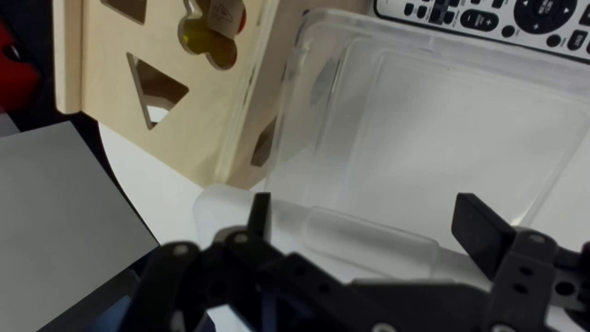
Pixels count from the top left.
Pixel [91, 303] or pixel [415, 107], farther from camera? Pixel [91, 303]
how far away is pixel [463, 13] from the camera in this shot ~22.0 cm
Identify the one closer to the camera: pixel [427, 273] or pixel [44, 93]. Pixel [427, 273]
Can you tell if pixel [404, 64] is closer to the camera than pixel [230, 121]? No
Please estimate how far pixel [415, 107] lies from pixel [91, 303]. ~205.9 cm
